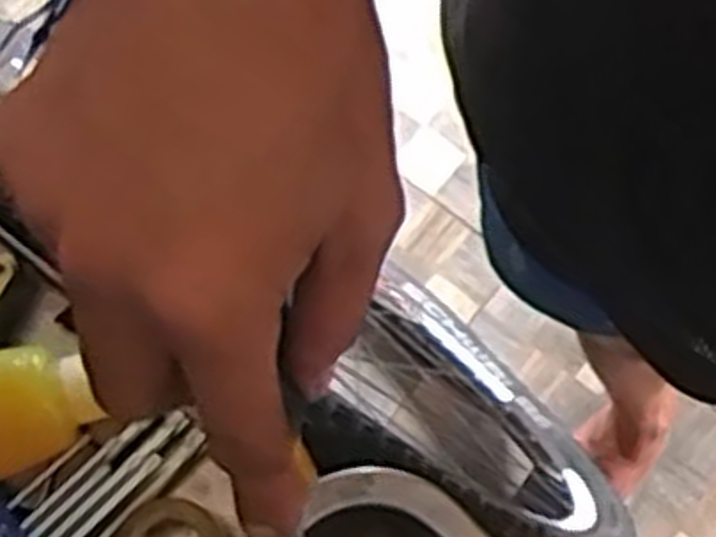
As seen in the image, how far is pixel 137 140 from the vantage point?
0.882 ft

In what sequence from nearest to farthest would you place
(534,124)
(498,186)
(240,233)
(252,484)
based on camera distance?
(240,233), (252,484), (534,124), (498,186)

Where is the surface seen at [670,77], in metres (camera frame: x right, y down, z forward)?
(0.098, -0.060, 0.369)

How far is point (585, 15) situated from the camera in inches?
14.90

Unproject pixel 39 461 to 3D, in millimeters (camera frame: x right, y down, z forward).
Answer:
(-120, 74, 466)

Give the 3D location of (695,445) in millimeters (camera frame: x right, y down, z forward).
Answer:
(386, 202, 1332)

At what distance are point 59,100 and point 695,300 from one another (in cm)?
29.9

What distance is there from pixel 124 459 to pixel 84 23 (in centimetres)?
23.3

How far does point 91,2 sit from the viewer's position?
0.922 ft

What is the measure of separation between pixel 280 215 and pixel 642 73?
15.9 cm

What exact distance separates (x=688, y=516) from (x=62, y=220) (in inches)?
45.80

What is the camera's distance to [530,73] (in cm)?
43.0

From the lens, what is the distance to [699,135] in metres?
0.380

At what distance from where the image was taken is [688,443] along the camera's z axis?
1.332 m

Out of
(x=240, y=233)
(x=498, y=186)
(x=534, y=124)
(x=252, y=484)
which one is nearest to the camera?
(x=240, y=233)

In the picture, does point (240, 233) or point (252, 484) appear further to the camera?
point (252, 484)

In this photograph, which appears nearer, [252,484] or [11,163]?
[11,163]

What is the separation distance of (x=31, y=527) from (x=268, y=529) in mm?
165

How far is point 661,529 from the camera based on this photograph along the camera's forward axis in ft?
4.295

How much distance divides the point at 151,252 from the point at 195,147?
0.081 ft

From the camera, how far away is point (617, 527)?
3.266ft

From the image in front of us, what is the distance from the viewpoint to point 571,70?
0.407 m

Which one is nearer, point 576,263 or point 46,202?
point 46,202
